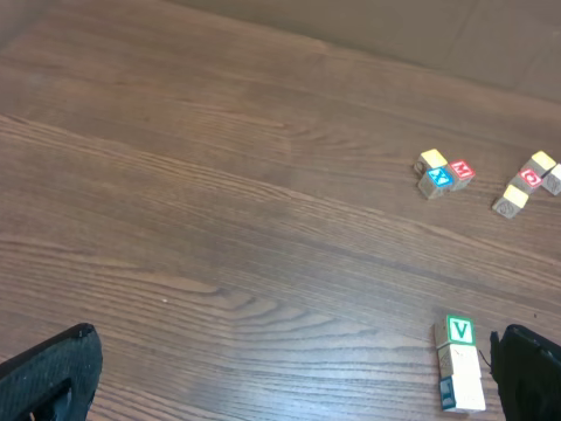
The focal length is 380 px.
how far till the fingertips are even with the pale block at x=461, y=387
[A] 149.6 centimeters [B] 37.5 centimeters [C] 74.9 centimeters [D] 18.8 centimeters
D
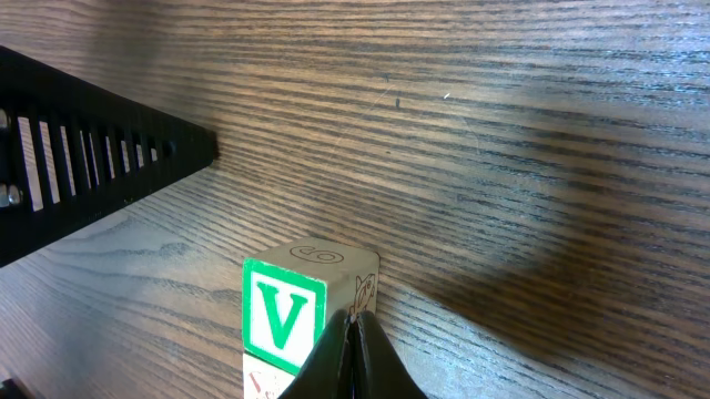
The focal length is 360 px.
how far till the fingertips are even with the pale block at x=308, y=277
0.6 centimeters
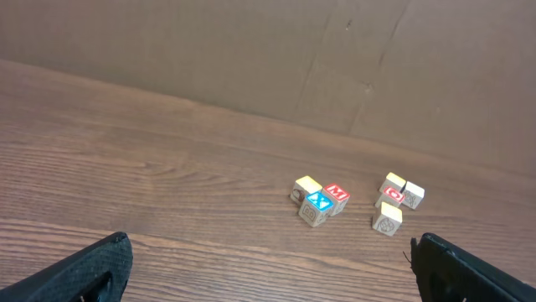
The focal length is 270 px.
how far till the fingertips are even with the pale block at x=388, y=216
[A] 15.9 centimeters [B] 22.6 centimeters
B
